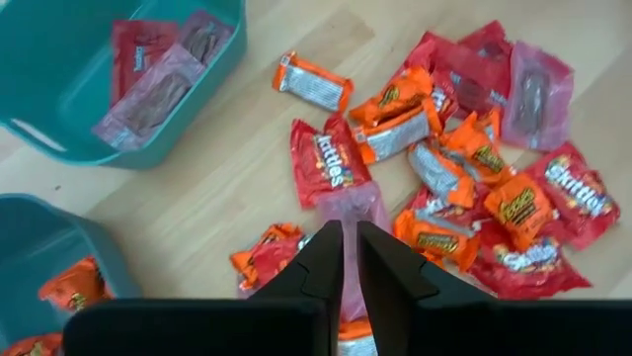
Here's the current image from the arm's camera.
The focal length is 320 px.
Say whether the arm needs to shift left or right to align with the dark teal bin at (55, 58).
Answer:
left
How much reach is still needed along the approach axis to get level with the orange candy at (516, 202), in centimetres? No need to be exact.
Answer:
~16cm
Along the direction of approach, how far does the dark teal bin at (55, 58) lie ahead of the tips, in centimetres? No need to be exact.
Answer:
~21cm
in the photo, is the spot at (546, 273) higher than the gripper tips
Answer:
no
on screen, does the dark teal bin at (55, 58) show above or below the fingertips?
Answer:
above
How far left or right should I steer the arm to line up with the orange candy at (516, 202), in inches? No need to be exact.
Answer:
right by 6in
